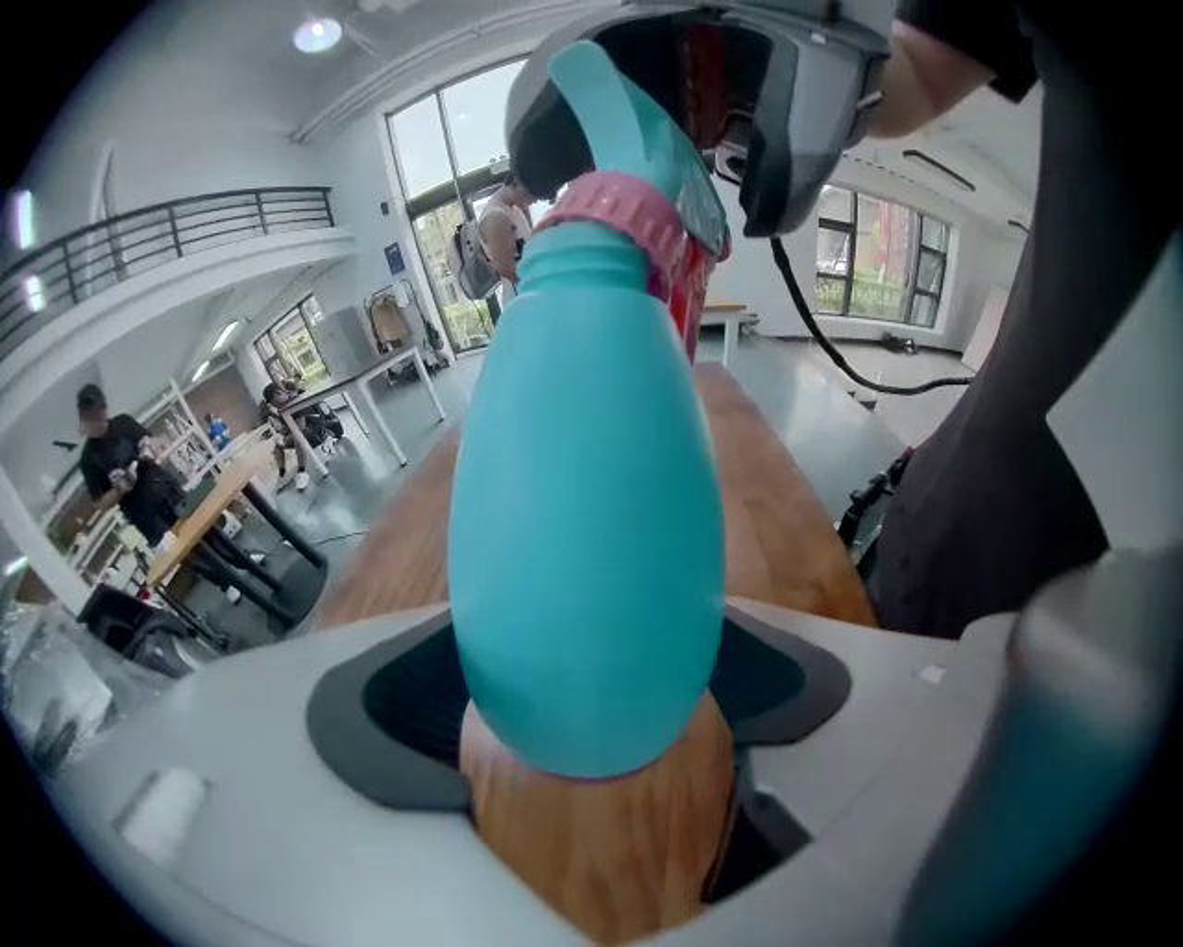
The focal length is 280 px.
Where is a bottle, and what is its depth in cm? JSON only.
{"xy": [585, 531], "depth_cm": 6.2}
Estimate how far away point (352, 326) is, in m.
3.387
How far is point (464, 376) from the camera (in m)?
3.427
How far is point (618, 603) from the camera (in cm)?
6.2
